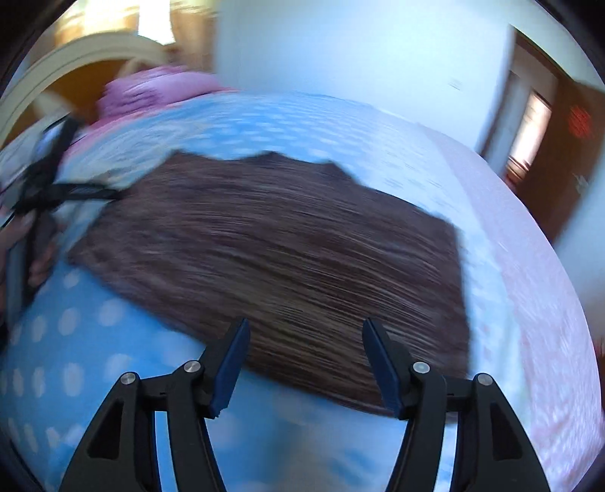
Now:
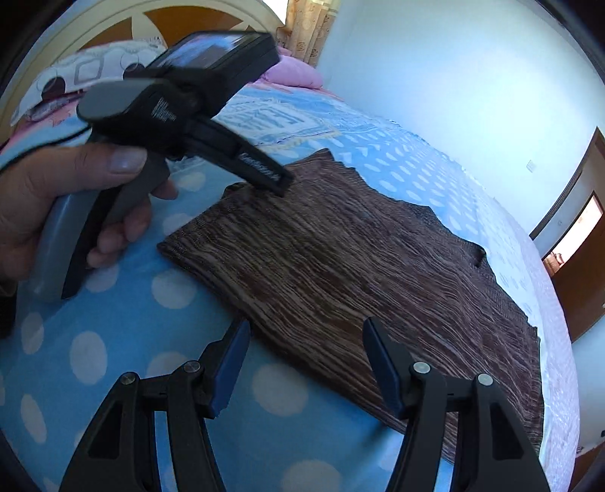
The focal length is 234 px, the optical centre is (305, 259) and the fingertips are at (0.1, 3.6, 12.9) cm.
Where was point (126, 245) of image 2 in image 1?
[50, 266]
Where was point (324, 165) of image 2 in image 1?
[173, 162]
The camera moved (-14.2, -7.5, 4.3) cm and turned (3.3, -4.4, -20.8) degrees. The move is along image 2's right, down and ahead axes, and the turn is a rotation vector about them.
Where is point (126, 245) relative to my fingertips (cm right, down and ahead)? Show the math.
Match in image 1: (50, 266)
Lens distortion: too large to triangulate
Depth ≈ 12.2 cm
Right of the camera ≈ -12.0 cm
Down from the camera ≈ -0.9 cm
From the fingertips = (right, down, depth) − fingertips = (-12.0, -0.9, 12.2) − (0.1, 3.6, 12.9) = (-12.1, -4.5, -0.7) cm
Between the fingers? no
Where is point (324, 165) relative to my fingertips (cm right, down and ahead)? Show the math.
Match in image 1: (173, 162)
Lens distortion: too large to triangulate
Depth ≈ 27.3 cm
Right of the camera ≈ 2.4 cm
Down from the camera ≈ -11.7 cm
From the fingertips = (right, down, depth) − fingertips = (2.4, -11.7, 27.3) − (0.1, 3.6, 12.9) = (2.3, -15.3, 14.4) cm
Between the fingers? no
